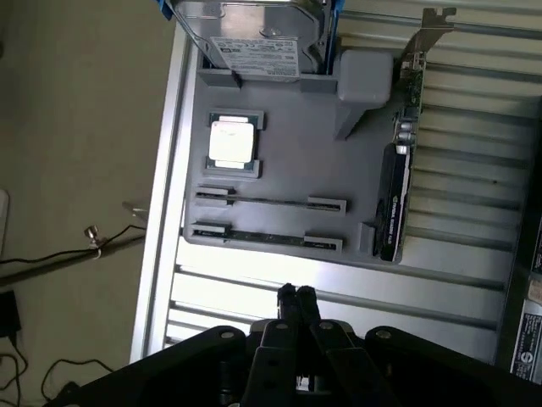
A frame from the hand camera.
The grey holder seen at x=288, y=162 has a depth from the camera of 32cm.
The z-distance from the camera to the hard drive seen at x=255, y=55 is 26cm.
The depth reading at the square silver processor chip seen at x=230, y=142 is 32cm.
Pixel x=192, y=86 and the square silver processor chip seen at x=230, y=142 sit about 8cm from each other.
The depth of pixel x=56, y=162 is 129cm.
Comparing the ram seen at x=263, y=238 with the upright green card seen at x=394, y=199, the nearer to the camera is the upright green card.
